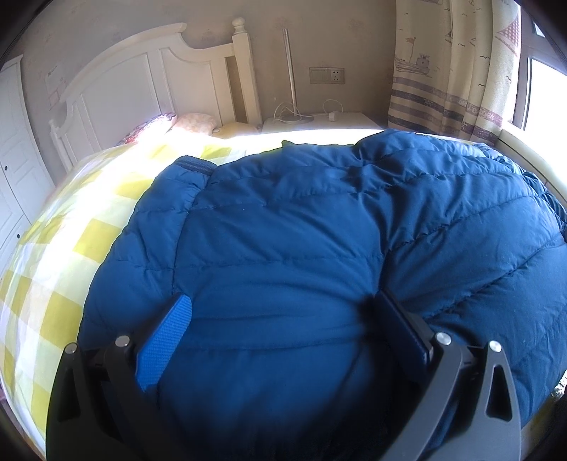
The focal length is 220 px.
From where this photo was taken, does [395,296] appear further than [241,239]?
No

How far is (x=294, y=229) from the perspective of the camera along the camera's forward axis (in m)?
0.13

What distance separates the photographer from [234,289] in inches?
4.40

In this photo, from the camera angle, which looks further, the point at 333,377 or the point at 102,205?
the point at 102,205

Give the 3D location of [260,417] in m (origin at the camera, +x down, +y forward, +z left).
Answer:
(0.079, 0.069, 0.009)

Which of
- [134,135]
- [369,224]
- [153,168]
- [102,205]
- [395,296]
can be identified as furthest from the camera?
[134,135]

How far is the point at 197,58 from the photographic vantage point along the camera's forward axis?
28.38 inches

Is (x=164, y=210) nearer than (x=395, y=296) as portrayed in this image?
No

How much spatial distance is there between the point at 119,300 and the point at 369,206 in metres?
0.17

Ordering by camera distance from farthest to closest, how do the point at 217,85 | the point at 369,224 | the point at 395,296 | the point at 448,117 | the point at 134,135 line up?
1. the point at 217,85
2. the point at 134,135
3. the point at 448,117
4. the point at 369,224
5. the point at 395,296

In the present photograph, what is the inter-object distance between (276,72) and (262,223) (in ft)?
3.38

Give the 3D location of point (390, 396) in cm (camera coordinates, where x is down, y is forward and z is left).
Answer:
(7.3, 6.9, -4.8)

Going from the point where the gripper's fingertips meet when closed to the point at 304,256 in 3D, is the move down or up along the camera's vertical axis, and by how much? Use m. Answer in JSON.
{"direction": "up", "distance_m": 0.022}

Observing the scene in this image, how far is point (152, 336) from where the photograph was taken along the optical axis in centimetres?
6.8

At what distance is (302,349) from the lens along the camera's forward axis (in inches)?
3.57

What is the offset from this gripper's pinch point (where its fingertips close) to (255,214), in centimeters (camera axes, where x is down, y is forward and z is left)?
(-4.7, 0.7, 1.7)

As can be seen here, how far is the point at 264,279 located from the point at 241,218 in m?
0.04

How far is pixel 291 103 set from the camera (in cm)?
91.9

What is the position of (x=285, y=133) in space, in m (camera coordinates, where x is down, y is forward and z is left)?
(-0.189, 0.387, -0.005)

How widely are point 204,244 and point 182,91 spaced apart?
3.590ft

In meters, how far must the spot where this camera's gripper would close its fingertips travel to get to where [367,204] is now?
0.08

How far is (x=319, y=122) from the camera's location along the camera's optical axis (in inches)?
33.13

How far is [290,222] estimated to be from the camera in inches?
5.11

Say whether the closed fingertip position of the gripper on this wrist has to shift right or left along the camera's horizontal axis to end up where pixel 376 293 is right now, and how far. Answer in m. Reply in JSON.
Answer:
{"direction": "right", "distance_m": 0.049}

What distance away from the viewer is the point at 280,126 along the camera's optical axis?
2.806 ft

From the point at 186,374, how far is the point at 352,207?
0.13m

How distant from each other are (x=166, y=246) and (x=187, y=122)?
3.007 ft
